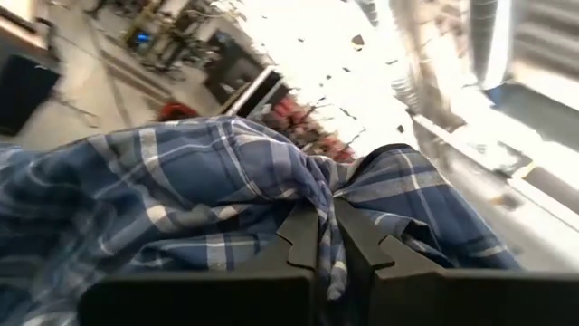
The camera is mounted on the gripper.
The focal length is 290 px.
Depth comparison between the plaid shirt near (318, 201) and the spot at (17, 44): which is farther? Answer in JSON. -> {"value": "spot at (17, 44)"}
